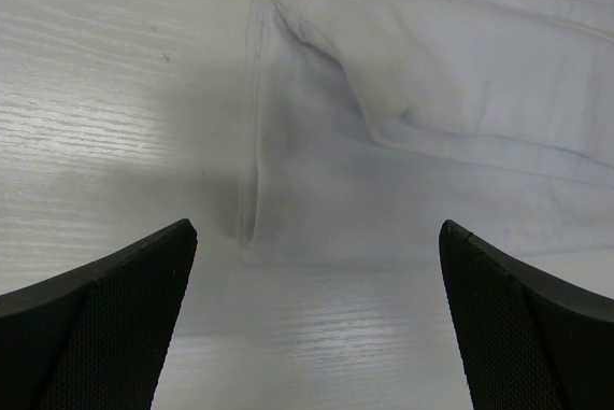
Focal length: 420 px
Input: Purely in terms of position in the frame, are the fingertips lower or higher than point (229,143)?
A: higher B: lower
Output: B
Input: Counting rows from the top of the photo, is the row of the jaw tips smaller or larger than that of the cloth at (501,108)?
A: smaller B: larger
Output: B
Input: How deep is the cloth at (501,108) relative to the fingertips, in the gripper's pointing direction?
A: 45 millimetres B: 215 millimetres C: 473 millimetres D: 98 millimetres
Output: D
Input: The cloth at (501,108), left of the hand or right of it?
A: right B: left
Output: A
